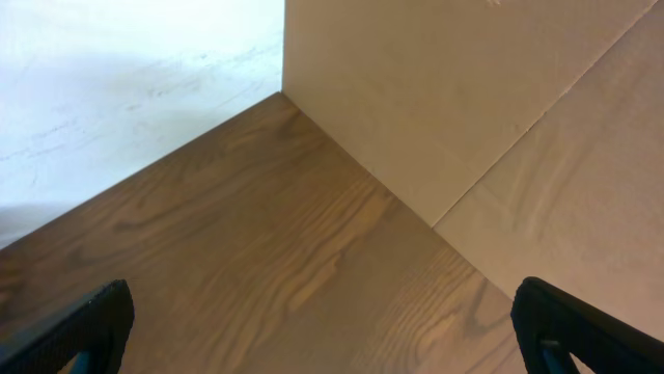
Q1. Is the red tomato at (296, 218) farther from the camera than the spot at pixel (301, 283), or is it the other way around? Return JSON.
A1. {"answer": null}

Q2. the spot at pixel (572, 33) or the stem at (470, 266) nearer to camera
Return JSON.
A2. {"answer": null}

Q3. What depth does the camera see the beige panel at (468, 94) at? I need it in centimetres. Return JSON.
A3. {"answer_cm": 39.4}

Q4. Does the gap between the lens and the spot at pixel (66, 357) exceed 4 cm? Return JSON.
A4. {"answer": true}

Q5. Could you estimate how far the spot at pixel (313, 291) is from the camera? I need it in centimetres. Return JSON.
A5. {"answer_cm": 52.1}

